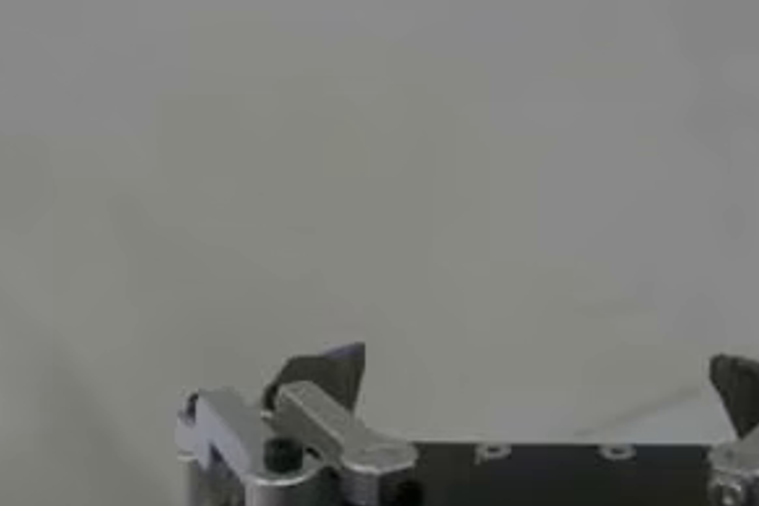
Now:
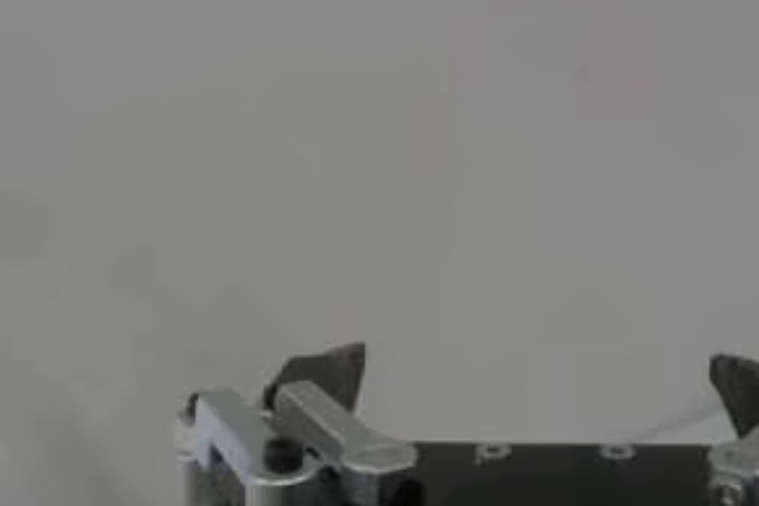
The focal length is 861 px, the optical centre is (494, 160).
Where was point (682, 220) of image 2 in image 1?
[698, 188]
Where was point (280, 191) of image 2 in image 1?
[292, 149]
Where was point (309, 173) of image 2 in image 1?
[321, 131]
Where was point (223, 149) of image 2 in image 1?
[234, 105]
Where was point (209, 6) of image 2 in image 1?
out of view
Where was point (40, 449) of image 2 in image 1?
[45, 405]
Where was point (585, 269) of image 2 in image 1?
[598, 236]
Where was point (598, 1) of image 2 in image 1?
out of view
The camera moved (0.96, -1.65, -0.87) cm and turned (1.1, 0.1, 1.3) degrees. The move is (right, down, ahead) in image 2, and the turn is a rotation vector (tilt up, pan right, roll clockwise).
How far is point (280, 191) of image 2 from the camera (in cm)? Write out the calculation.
Same point in image 1: (292, 149)
Lens distortion: small
With the camera's turn undone = (292, 149) rotated by (-1.1, -0.1, -1.3) degrees = (290, 170)
Parallax in y = 170 - 191 = -21 px
Pixels from centre = 170 - 160 = 10 px
Depth = (focal length * move down - pixels from centre * move ahead) / parallax = (861 * (-1.65) - 10 * (-0.87)) / (-21) = (-1420.65 - (-8.7)) / (-21) = -1411.95 / (-21) = 67.2 cm
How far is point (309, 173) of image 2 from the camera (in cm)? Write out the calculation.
Same point in image 1: (321, 131)
Lens distortion: small
With the camera's turn undone = (321, 131) rotated by (-1.1, -0.1, -1.3) degrees = (319, 151)
Parallax in y = 151 - 173 = -22 px
Pixels from centre = 151 - 160 = -9 px
Depth = (focal length * move down - pixels from centre * move ahead) / parallax = (861 * (-1.65) - (-9) * (-0.87)) / (-22) = (-1420.65 - 7.83) / (-22) = -1428.48 / (-22) = 64.9 cm
